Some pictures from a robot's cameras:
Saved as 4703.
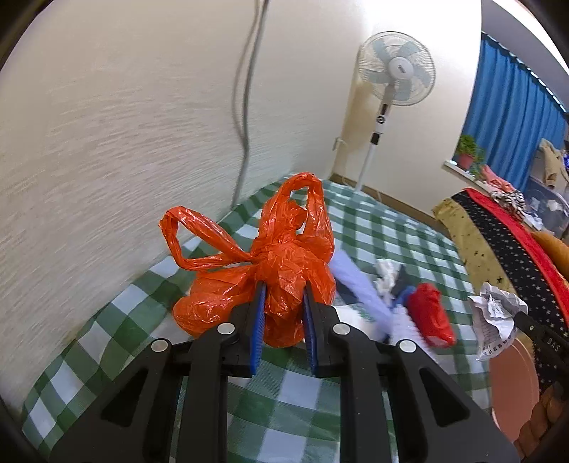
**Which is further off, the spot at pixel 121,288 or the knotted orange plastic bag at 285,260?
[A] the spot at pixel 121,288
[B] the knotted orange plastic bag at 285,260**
[A] the spot at pixel 121,288

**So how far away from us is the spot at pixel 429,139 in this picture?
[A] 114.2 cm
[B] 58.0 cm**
[A] 114.2 cm

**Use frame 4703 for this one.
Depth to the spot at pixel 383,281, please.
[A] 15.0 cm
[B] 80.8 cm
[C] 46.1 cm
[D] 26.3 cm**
[D] 26.3 cm

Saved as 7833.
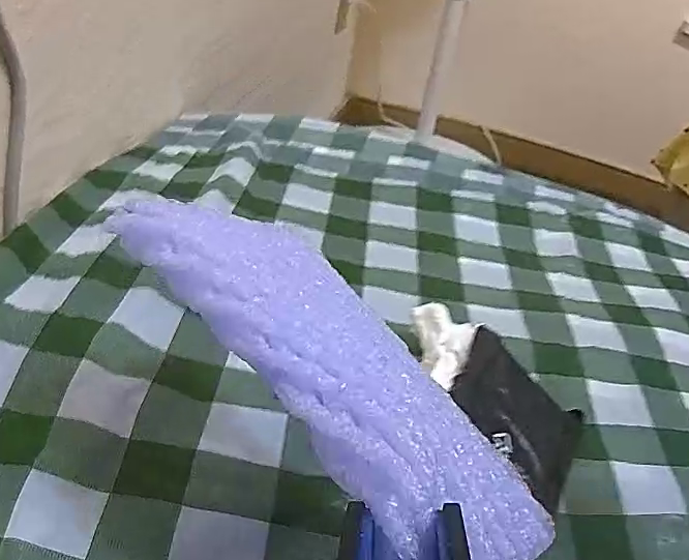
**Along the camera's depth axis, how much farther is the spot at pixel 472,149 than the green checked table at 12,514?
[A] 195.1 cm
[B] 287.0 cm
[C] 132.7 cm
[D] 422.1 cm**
[C] 132.7 cm

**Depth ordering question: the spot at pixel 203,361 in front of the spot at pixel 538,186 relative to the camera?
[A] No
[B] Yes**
[B] Yes

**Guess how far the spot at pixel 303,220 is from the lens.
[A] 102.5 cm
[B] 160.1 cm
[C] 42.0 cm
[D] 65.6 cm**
[C] 42.0 cm

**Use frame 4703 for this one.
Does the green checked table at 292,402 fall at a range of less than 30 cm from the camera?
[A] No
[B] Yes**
[B] Yes

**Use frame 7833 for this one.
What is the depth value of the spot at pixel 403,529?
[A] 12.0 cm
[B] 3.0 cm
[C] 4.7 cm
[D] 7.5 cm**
[A] 12.0 cm

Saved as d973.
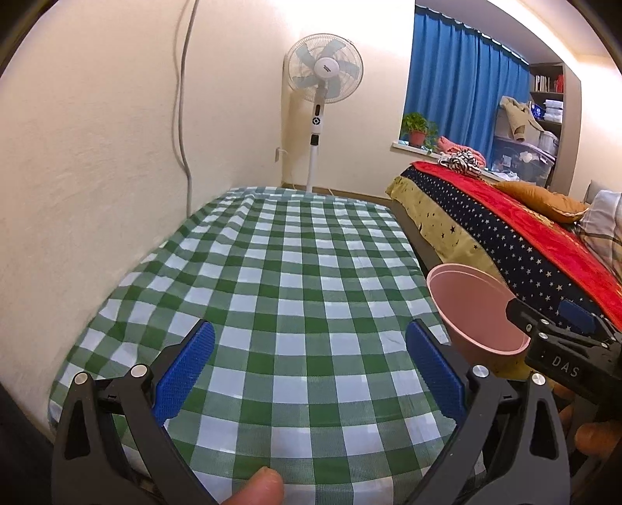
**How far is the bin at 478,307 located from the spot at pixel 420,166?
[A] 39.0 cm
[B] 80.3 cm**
[B] 80.3 cm

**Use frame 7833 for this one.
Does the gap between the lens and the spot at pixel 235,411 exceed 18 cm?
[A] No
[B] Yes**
[B] Yes

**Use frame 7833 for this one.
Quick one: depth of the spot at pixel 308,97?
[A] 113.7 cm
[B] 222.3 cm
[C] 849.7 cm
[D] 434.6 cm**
[A] 113.7 cm

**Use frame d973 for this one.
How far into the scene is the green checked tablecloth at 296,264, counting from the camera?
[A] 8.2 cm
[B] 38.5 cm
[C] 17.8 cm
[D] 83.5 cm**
[B] 38.5 cm

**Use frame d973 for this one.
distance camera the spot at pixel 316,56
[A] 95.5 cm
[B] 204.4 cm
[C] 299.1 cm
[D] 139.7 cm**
[A] 95.5 cm

